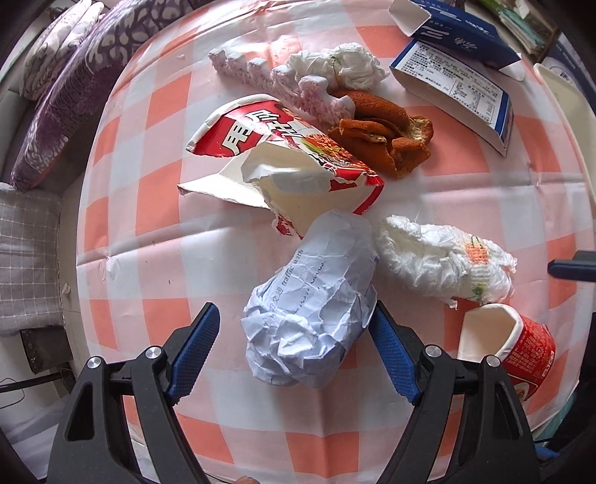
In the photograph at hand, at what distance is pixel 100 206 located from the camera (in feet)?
0.600

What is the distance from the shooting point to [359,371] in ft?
0.393

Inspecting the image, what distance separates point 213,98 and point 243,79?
0.031 meters

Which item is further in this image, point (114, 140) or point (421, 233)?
point (114, 140)

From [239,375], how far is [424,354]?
11.9 centimetres

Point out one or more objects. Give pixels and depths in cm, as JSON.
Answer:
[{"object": "torn red noodle-cup wrapper", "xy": [283, 149], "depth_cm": 8.2}, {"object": "pink-and-white checked tablecloth", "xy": [149, 231], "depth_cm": 16.1}, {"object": "crumpled tissue", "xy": [443, 264], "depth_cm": 8.7}, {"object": "crumpled white paper ball", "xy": [317, 298], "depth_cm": 8.5}, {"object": "white foam strip", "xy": [261, 75], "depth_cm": 13.0}]

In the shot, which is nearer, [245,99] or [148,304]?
[245,99]

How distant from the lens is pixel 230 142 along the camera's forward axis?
92mm

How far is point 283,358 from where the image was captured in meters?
0.081

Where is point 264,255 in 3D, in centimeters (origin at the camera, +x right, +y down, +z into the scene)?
(-1.8, 0.5, 13.8)

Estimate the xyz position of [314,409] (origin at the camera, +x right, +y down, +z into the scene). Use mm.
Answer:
(14, 108, 123)

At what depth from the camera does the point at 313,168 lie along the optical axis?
0.260ft

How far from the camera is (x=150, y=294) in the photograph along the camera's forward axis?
0.157 meters

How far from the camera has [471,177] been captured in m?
0.110

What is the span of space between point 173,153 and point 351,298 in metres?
0.175

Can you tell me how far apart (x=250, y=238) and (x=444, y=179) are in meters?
0.128

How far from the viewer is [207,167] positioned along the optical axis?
151 millimetres

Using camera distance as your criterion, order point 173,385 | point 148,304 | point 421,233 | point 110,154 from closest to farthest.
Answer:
1. point 173,385
2. point 421,233
3. point 148,304
4. point 110,154
